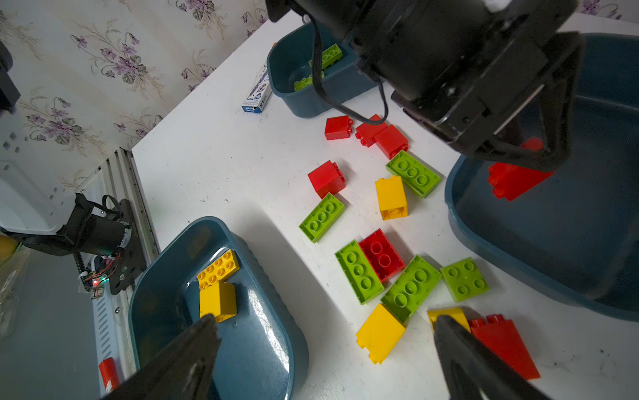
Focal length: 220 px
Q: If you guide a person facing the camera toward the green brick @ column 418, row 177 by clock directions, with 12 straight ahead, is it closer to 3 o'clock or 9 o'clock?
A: 9 o'clock
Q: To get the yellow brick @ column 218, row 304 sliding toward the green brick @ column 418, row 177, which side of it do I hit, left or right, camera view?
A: Left
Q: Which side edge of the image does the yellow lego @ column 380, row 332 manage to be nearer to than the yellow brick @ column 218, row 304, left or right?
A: Right
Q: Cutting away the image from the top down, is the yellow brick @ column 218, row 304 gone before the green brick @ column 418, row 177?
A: No
